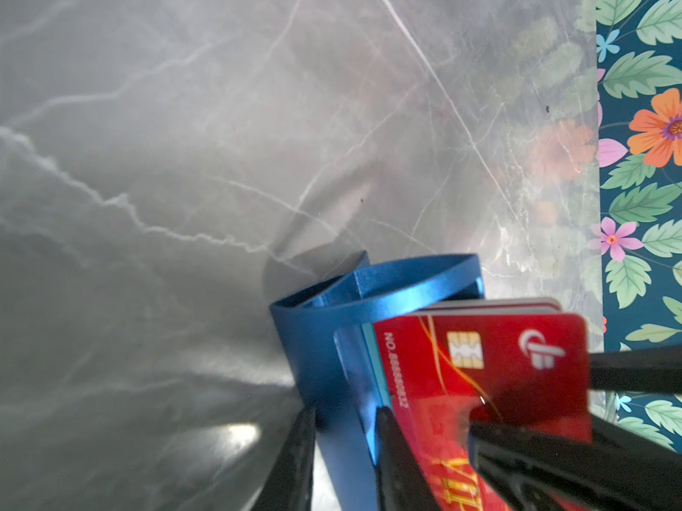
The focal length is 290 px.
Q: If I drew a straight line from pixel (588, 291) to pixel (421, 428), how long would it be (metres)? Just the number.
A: 0.350
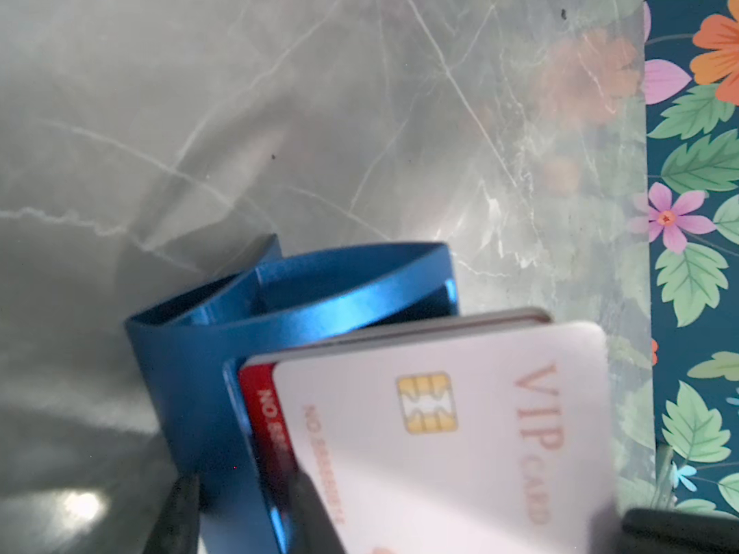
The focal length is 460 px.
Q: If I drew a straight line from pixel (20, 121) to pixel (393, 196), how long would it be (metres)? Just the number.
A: 0.107
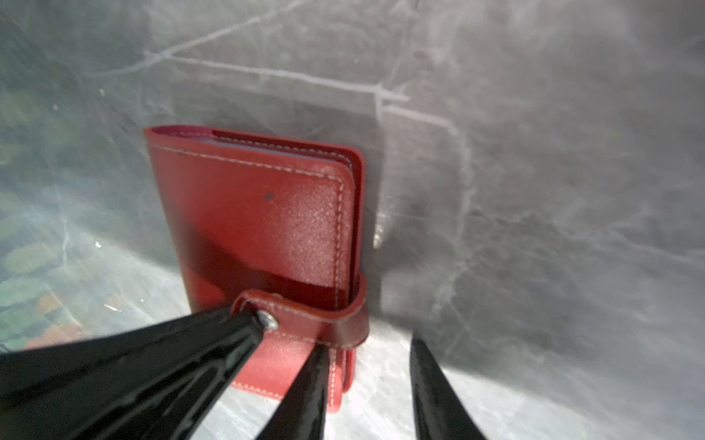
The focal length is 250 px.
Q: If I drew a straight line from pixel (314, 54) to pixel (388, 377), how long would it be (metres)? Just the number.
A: 0.118
